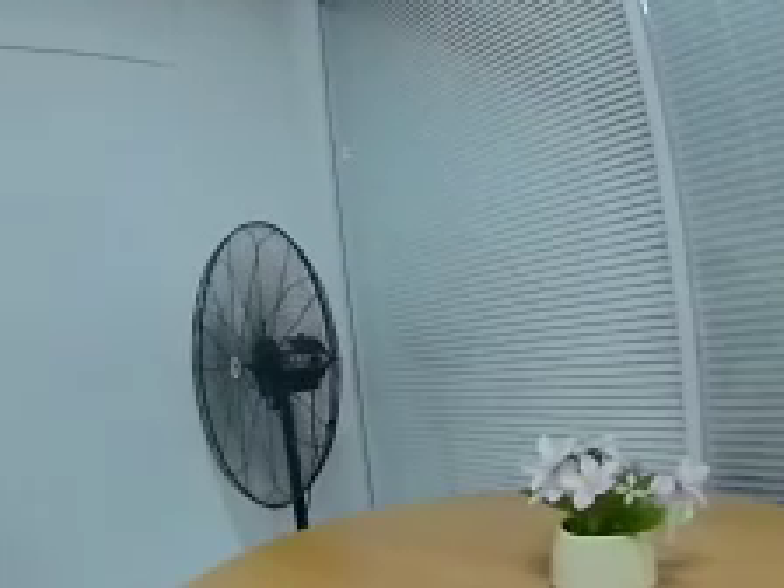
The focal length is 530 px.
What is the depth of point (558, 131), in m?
1.11
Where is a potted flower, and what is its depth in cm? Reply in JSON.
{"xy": [607, 498], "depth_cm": 54.7}
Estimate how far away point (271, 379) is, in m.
1.43
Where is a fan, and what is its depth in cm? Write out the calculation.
Pixel: (264, 341)
Endpoints: (266, 225), (266, 505)
Apparent span = 505 - 225 = 280 px
Actual span ~ 80.1 cm
Distance = focal length * actual span / apparent span = 530 * 80.1 / 280 = 151.6 cm
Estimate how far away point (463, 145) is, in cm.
131.8
